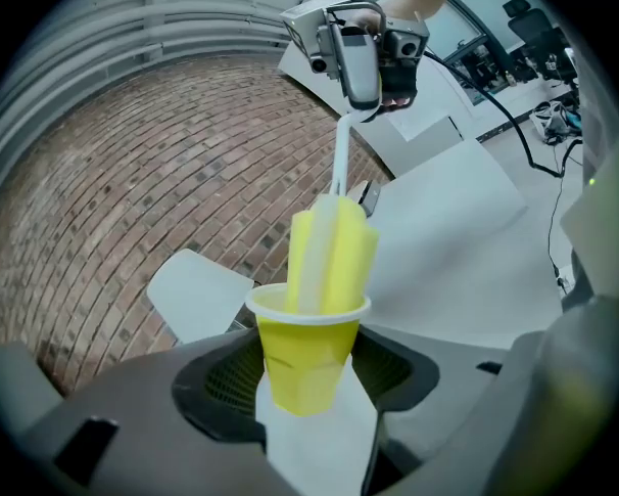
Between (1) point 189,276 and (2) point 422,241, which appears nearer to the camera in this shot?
(1) point 189,276

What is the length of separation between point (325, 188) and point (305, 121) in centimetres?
53.0

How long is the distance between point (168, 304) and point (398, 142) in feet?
4.713

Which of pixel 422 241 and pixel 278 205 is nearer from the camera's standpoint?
pixel 422 241

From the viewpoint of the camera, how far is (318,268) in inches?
2.83

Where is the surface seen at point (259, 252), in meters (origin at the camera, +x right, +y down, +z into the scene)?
(-0.172, 0.014, 0.521)

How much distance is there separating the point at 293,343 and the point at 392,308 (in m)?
0.257

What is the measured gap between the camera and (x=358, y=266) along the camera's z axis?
0.229 feet

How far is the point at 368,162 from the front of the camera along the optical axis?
1.082 meters

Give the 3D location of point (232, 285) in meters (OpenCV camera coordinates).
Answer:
(-0.149, 0.073, 0.275)

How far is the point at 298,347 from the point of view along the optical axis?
2.37 inches

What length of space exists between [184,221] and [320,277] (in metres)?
0.539

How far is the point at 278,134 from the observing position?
69.2cm

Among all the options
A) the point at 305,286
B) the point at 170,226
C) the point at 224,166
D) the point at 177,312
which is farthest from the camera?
the point at 224,166

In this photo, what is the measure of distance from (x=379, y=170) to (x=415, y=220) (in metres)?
1.012

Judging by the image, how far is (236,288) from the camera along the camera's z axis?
0.275 metres

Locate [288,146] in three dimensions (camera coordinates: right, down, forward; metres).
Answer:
(-0.103, -0.515, 0.704)

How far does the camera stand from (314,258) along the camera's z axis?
72 millimetres

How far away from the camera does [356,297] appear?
0.073 metres

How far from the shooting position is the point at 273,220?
57.4 centimetres

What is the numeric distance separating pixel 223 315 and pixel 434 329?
0.327m

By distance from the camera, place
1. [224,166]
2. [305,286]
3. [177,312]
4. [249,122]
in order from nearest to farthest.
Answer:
1. [305,286]
2. [177,312]
3. [224,166]
4. [249,122]

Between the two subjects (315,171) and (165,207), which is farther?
(315,171)
